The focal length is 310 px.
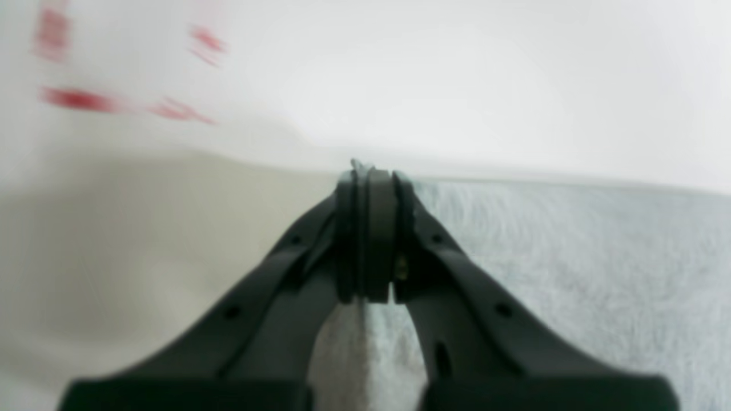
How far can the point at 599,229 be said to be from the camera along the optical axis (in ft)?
0.614

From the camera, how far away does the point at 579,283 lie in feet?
0.595

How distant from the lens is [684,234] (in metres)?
0.192

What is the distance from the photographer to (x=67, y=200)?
167 millimetres

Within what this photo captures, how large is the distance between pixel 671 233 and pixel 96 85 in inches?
14.01

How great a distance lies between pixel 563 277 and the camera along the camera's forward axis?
18.1 cm

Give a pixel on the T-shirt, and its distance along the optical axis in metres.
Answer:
(571, 273), 0.182 metres

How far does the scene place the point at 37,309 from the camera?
161 mm

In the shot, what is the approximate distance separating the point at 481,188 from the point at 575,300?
0.085 metres

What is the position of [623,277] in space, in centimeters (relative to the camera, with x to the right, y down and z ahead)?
(15.1, 4.1, 18.5)

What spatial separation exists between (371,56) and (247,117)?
0.276 feet

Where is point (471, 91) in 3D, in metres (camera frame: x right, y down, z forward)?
(0.063, -0.074, 0.195)

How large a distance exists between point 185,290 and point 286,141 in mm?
99

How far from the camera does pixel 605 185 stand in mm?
193

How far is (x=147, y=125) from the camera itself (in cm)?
17.5
